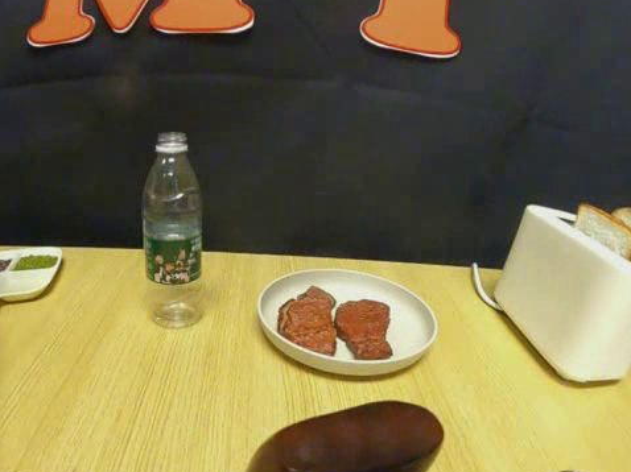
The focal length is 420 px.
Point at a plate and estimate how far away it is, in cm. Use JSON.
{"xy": [353, 285], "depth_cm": 51.1}
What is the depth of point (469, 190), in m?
0.609
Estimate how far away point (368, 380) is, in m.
0.374
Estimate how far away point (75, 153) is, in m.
0.575
